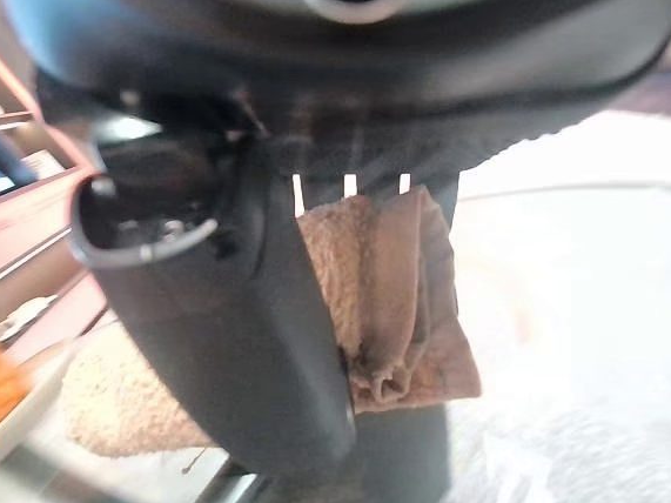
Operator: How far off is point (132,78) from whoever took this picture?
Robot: 47 millimetres.
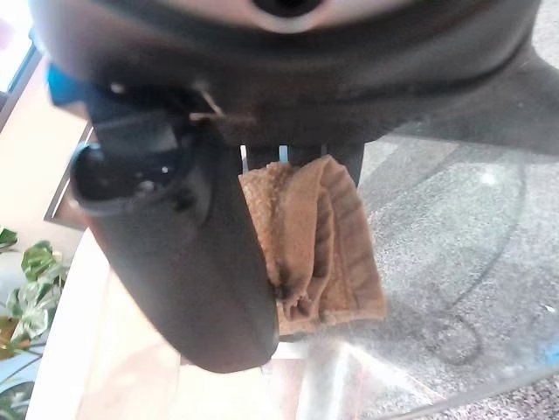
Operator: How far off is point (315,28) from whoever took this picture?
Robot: 39 millimetres.
